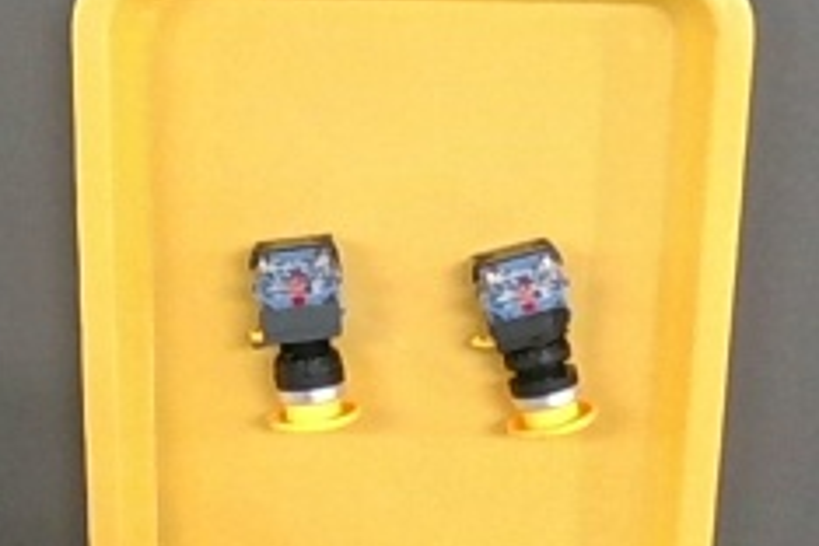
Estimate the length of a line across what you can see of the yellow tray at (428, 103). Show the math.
Physical size ≈ 26.2 cm
Edge pixels: (86, 326), (726, 333)
Size in the image = sqrt((726 - 86)^2 + (333 - 326)^2) = 640 px
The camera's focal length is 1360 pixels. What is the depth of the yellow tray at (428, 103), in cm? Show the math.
Depth = focal length * physical size / size in the image = 1360 * 26.2 / 640 = 55.7 cm
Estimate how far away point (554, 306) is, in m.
0.549
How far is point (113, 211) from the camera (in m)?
0.543
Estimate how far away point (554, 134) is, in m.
0.562
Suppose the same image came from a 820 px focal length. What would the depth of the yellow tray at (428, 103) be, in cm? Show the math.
Depth = focal length * physical size / size in the image = 820 * 26.2 / 640 = 33.6 cm
